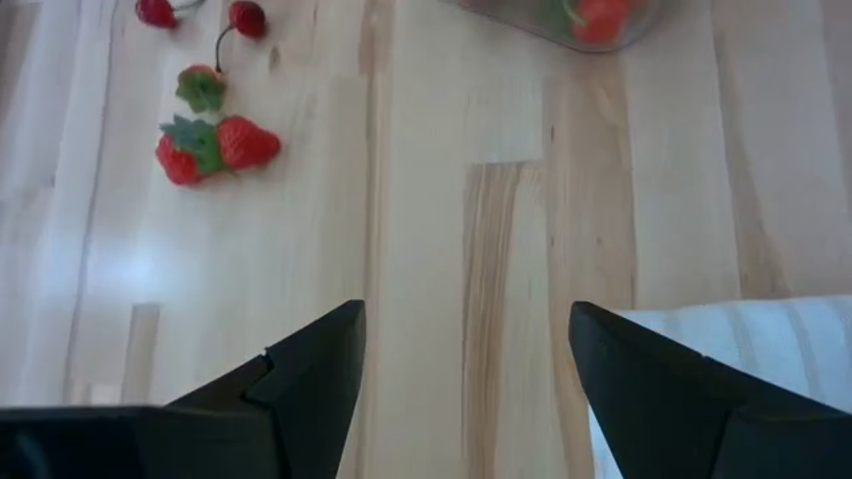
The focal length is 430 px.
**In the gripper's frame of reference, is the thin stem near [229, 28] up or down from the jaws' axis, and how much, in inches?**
It's 3.8 inches up.

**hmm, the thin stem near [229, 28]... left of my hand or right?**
Left, I think.

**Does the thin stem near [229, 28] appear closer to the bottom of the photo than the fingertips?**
No.

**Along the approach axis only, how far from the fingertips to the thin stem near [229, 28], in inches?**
The thin stem near [229, 28] is 9.3 inches ahead.

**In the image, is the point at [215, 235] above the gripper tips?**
Yes.

